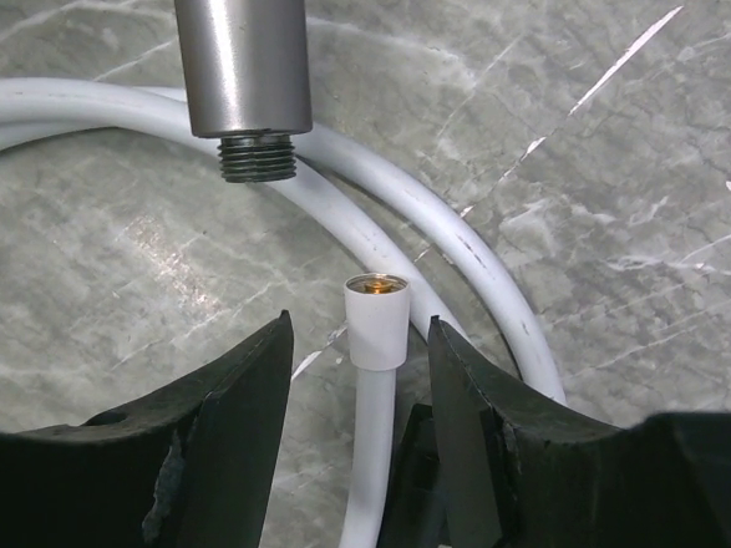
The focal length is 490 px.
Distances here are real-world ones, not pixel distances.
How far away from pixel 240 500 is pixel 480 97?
16.7 centimetres

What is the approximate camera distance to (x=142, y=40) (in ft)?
0.63

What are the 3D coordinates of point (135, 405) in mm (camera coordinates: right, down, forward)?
(-40, 23, 85)

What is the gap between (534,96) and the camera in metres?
0.20

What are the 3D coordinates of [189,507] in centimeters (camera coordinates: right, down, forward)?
(-2.6, 3.4, 7.2)

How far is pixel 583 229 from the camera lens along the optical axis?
7.80 inches

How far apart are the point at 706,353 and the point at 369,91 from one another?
0.583 ft

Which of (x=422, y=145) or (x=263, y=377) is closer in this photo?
(x=263, y=377)

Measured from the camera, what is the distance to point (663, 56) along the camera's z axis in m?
0.20

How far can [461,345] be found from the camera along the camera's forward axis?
118 mm

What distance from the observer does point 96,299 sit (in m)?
0.20

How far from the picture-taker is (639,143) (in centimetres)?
19.7

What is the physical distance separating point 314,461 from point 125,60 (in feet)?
0.58

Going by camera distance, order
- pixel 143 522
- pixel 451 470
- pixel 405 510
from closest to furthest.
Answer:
pixel 143 522 → pixel 451 470 → pixel 405 510

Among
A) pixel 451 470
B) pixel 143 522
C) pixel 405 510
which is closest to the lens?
pixel 143 522

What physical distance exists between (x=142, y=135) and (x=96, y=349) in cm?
8.7

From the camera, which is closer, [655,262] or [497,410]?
[497,410]

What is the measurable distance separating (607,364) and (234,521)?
16.5cm

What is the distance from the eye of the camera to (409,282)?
0.17 m

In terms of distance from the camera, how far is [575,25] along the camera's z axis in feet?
0.64

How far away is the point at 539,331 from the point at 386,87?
114 millimetres

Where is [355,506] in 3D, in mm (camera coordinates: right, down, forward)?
(-4, 89, 187)

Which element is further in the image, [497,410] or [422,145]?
[422,145]
